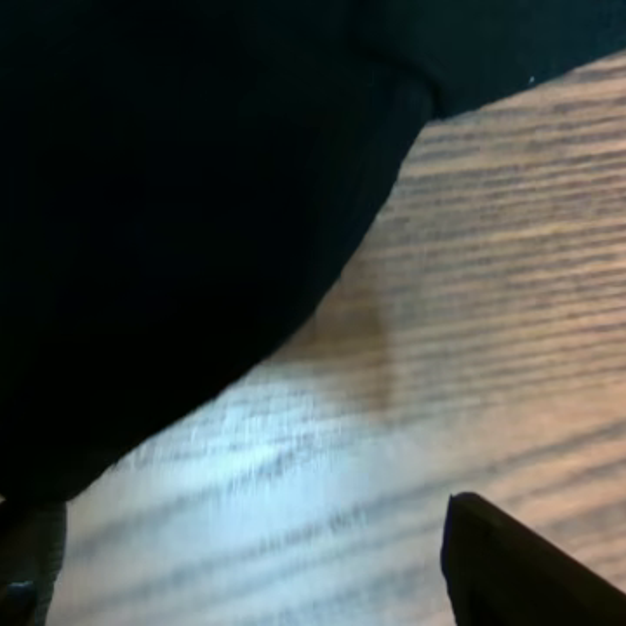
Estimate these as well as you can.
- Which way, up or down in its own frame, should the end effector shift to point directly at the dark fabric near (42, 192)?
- Up
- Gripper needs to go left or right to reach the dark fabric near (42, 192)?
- Left
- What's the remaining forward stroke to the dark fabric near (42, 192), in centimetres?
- Approx. 1.3cm
